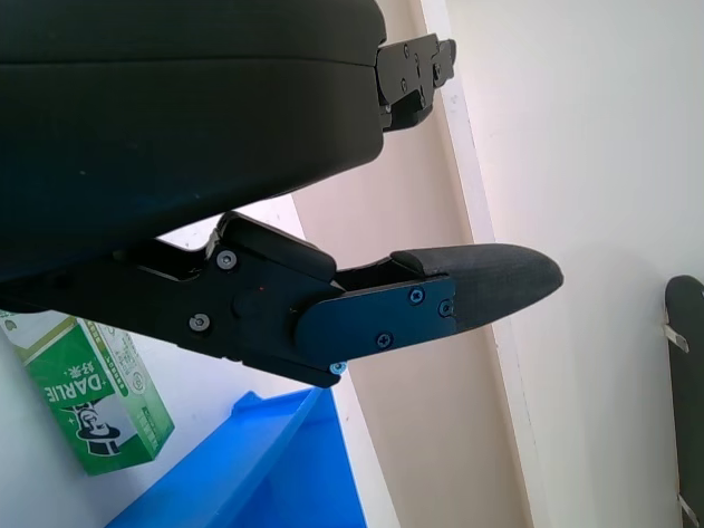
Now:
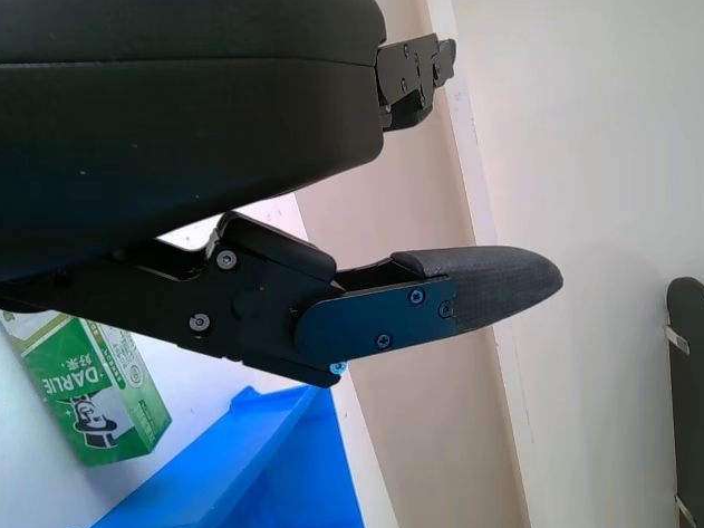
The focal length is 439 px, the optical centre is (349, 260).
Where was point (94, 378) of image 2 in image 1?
[97, 386]
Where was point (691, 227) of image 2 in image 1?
[688, 225]
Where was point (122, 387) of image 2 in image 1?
[124, 395]
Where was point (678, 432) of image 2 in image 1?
[679, 430]
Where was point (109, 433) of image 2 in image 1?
[113, 441]
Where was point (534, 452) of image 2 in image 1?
[536, 452]
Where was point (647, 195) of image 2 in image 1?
[644, 195]
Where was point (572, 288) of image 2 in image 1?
[571, 288]
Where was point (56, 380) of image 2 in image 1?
[59, 388]
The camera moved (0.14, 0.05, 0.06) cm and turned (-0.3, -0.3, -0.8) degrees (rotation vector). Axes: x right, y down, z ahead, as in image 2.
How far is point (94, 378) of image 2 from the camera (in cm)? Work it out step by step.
Match in image 1: (97, 386)
Lens distortion: small
Without the rotation = (97, 386) rotated by (0.3, 0.3, 0.8) degrees = (99, 380)
Disparity in x = 99 - 94 = 5 px, too small to triangulate
Depth by eye ≈ 19.4 cm
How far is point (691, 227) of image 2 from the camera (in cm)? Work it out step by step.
Match in image 1: (688, 225)
Lens distortion: small
Without the rotation = (688, 225) rotated by (0.3, 0.3, 0.8) degrees = (692, 227)
Disparity in x = 692 - 691 = 1 px, too small to triangulate
Depth by eye ≈ 65.8 cm
